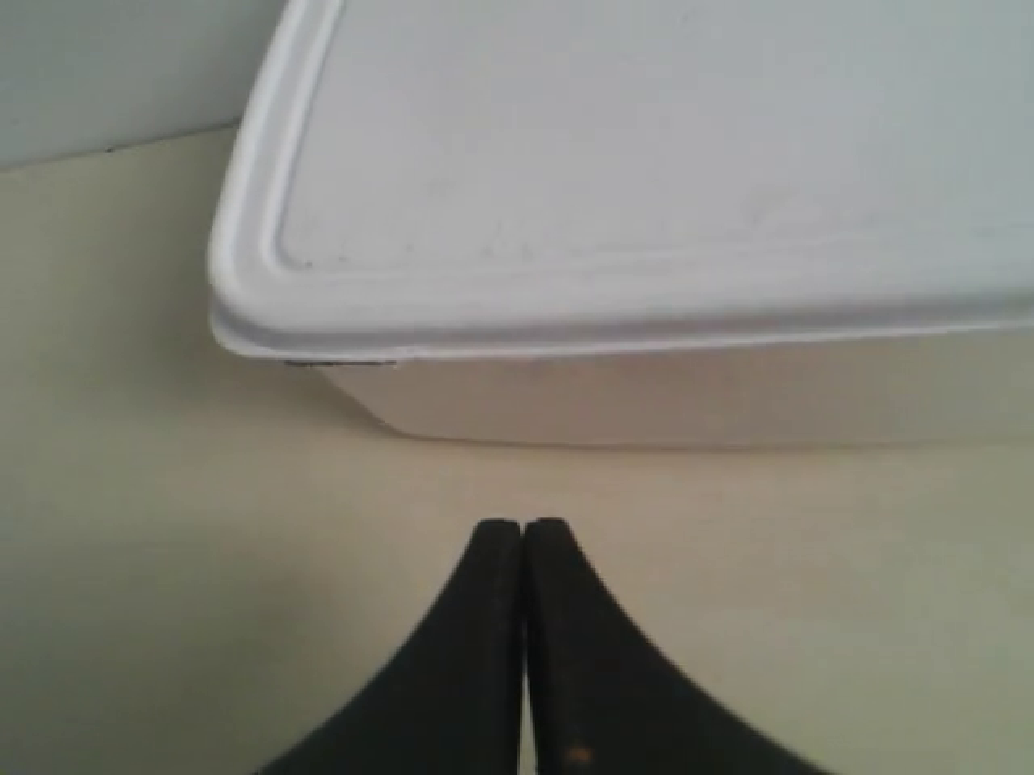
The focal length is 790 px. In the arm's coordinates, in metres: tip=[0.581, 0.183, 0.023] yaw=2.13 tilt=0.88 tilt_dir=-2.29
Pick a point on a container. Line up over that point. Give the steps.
Container: pixel (647, 194)
Spot straight below the gripper: (599, 633)
Offset right in the picture ≈ 0.024 m
Offset up in the picture ≈ 0.061 m
Picture right, in the arm's axes = (cos(yaw), sin(yaw)) = (cos(2.13), sin(2.13)) = (-0.531, 0.848)
Picture up, in the arm's axes = (-sin(yaw), cos(yaw)) = (-0.848, -0.531)
Move = offset right * picture right + offset up * picture up = 0.024 * (-0.531, 0.848) + 0.061 * (-0.848, -0.531) = (-0.064, -0.012) m
Goal = tip + move = (0.581, 0.183) + (-0.064, -0.012) = (0.517, 0.171) m
Length of the move = sqrt((-0.064)^2 + (-0.012)^2) = 0.065 m
Lined up before moving (within 0.02 m)? 0.065 >= 0.02, so no
